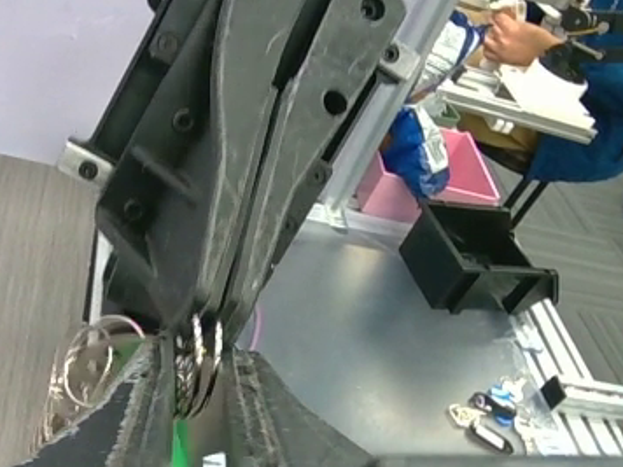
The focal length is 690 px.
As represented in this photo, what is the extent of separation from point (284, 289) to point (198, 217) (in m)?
0.59

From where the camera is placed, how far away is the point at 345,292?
2.593 feet

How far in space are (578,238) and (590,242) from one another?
0.07 metres

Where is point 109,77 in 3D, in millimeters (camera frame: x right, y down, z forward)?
(-228, -176, 761)

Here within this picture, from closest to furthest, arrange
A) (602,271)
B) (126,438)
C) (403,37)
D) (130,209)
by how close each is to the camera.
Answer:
1. (126,438)
2. (130,209)
3. (403,37)
4. (602,271)

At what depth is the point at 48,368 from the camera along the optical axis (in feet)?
1.83

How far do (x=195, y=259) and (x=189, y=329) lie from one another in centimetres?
1.7

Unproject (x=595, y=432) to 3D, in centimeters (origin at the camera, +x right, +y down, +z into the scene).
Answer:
(30.6, 21.8, 77.7)

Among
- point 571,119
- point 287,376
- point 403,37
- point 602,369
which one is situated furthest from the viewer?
point 602,369

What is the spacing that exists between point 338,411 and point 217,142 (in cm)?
52.3

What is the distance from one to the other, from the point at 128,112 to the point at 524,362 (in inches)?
27.86

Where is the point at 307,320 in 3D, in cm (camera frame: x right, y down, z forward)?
(-0.6, 9.3, 73.1)

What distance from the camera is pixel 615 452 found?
766mm

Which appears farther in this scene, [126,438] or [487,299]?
[487,299]

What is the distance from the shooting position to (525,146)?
5.272ft

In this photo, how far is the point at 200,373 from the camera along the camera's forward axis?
140mm

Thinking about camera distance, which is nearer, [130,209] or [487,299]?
[130,209]

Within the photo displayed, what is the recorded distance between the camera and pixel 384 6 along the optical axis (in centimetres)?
20.4

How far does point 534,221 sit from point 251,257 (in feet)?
9.80

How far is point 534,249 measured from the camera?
2.80m

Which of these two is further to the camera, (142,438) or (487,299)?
(487,299)

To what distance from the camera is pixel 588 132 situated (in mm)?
1431

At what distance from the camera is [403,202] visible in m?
0.92
